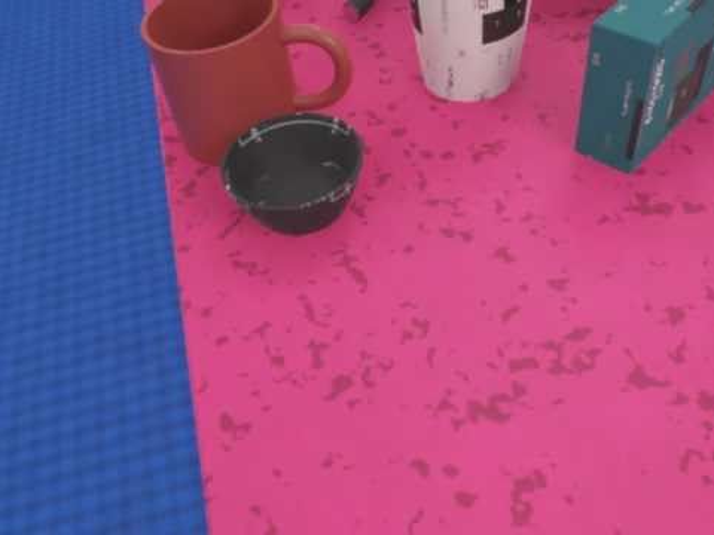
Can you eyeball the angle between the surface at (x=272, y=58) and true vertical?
About 0°
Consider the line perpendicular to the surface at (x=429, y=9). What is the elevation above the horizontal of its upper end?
About 5°
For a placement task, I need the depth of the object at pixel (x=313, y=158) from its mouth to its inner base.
About 2.4 cm
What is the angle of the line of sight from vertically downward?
About 41°
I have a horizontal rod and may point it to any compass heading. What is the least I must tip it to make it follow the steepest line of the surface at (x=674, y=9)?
About 0°
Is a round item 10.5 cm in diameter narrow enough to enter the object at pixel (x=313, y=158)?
No
